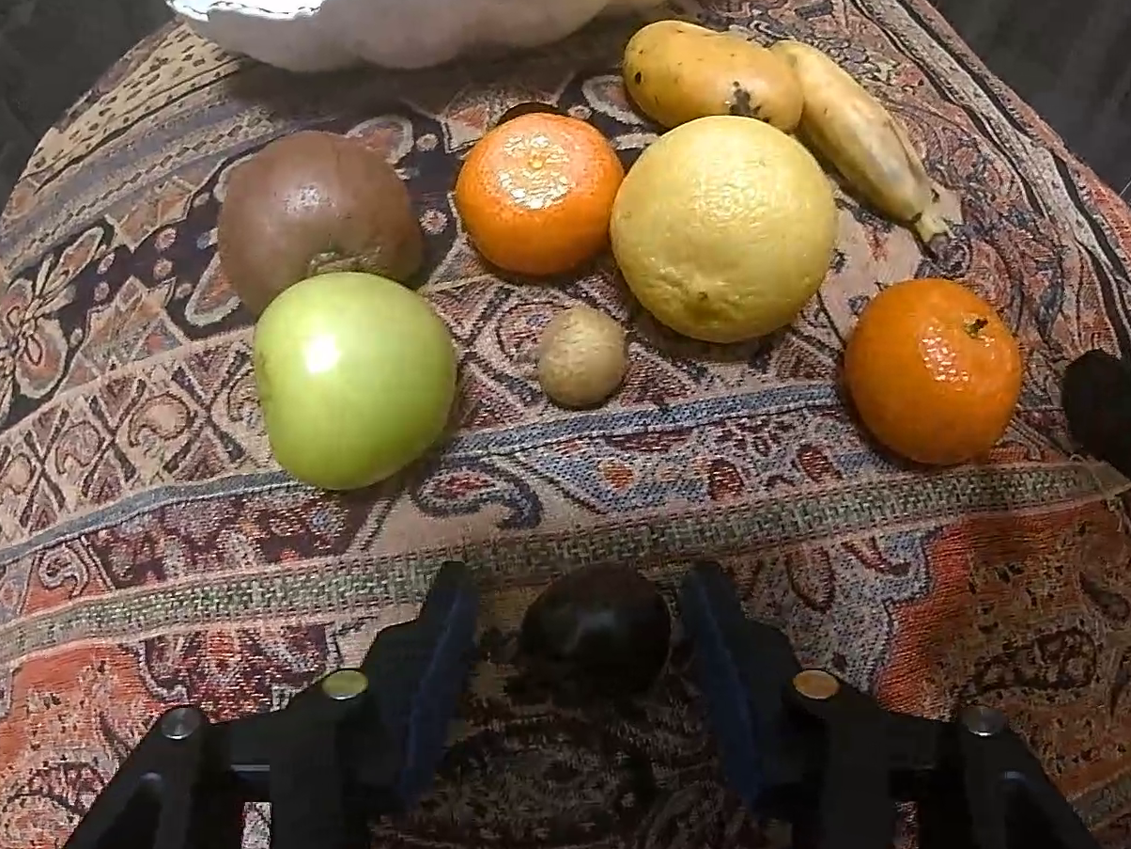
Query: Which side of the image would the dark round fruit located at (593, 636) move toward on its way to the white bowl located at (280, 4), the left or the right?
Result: left
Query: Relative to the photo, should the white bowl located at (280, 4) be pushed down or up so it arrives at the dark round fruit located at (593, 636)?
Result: down
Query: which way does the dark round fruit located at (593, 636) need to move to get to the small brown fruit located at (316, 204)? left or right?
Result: left
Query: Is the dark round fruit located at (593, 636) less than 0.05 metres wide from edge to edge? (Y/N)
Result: Y
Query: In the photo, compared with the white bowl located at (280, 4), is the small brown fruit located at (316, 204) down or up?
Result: down
